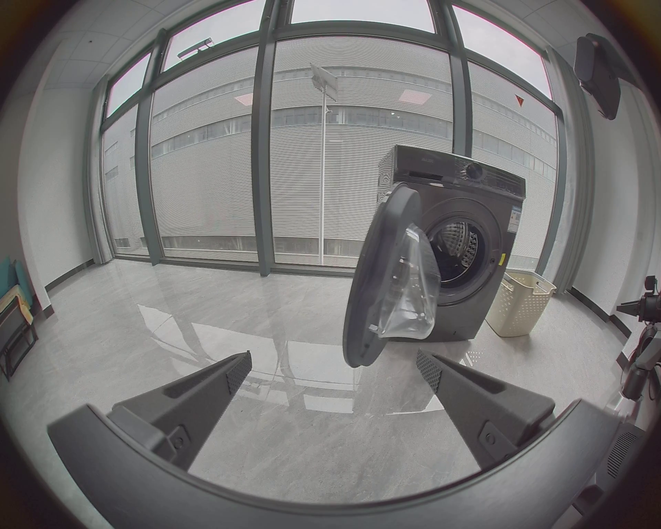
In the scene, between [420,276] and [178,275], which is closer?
[420,276]

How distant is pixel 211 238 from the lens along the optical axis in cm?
151.4

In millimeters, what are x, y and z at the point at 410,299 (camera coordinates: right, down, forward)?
(147, 66, 308)

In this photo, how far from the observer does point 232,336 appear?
0.804 m

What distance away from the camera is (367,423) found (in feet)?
1.532

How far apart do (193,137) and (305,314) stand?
1.776 metres

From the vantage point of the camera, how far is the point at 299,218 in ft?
4.545

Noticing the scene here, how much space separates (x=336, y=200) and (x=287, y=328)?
0.952m

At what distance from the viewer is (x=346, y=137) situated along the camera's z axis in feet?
3.637

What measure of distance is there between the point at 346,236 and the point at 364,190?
383mm

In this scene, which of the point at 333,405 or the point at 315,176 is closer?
the point at 333,405

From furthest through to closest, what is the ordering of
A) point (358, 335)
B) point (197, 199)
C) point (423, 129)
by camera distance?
point (197, 199) > point (423, 129) > point (358, 335)

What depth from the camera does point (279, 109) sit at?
105.4 centimetres

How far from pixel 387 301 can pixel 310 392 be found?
52.0cm

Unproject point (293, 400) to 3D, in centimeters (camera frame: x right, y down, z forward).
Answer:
(-12.9, 49.3, 54.4)

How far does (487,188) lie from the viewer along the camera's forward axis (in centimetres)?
48.2

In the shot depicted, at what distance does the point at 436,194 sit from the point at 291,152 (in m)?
1.092

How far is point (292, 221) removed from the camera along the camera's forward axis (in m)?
1.402

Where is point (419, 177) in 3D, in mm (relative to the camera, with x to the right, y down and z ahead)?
(297, -286, 519)

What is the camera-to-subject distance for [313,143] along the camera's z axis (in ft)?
3.766

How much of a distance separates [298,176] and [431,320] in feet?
4.234

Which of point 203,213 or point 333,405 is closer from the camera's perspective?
point 333,405

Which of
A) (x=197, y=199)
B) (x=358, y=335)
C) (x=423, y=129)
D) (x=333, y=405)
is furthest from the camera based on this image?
(x=197, y=199)
